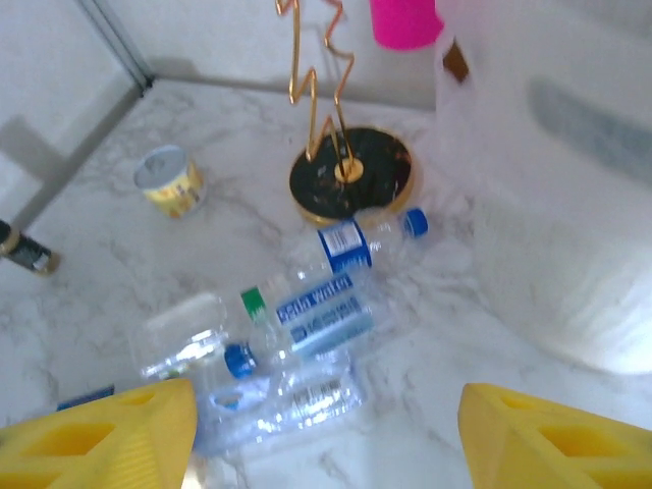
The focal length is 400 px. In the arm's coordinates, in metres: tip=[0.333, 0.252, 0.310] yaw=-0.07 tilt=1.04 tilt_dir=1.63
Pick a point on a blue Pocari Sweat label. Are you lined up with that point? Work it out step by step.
Blue Pocari Sweat label: at (342, 239)
Spot straight below the gripper: (404, 487)
Error right in the picture ≈ -0.036 m
Error up in the picture ≈ 0.209 m
Picture right, in the arm's axes = (cos(yaw), sin(yaw)) = (cos(-0.07), sin(-0.07)) = (0.998, -0.070)
Picture up, in the arm's axes = (-sin(yaw), cos(yaw)) = (0.070, 0.998)
Move = error right * picture right + error up * picture up = -0.036 * (0.998, -0.070) + 0.209 * (0.070, 0.998) = (-0.021, 0.211) m
New position = tip + move = (0.333, 0.252) + (-0.021, 0.211) = (0.312, 0.463) m
Length of the move = sqrt((-0.021)^2 + 0.211^2) = 0.212 m
Lined up (within 0.02 m)? 0.212 >= 0.02, so no
